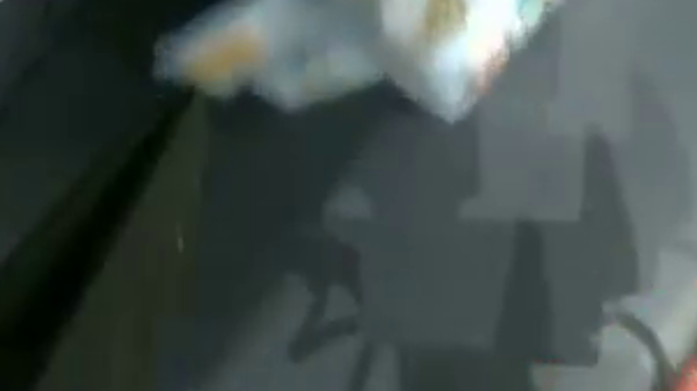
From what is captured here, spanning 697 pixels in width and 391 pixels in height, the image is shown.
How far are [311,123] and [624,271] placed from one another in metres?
0.14

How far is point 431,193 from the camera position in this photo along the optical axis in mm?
290

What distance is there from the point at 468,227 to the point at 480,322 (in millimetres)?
35

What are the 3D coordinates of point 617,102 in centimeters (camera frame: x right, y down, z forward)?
(9.7, -3.3, 26.5)

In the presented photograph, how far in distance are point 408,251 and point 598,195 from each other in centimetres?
7.4

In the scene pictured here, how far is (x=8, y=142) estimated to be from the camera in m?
0.38

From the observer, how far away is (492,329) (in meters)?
0.28

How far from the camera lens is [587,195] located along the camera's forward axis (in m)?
0.27

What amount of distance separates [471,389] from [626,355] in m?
0.06

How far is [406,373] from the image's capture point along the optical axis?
0.29 meters

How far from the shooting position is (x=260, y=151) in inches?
12.70

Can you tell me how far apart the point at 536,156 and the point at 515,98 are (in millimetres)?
24

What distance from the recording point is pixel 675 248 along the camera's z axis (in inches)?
9.97

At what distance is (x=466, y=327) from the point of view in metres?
0.28

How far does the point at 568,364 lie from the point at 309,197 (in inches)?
4.71

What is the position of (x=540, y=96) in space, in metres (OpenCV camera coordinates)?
(0.071, -0.037, 0.276)

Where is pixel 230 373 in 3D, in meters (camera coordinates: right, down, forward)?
(-0.046, 0.071, 0.318)

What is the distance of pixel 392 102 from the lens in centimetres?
29.9
